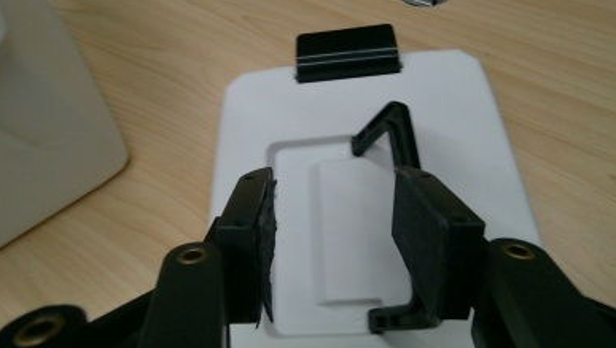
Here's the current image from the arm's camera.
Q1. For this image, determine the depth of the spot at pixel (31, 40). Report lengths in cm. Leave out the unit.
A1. 18.1

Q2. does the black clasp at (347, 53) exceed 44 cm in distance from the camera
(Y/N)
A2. N

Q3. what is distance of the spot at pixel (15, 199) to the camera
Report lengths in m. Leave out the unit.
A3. 0.208

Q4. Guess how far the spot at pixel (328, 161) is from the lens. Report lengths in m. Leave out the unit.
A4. 0.209

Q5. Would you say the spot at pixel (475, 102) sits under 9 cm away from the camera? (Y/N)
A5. N

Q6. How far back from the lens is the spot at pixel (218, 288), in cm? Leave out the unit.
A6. 5.9

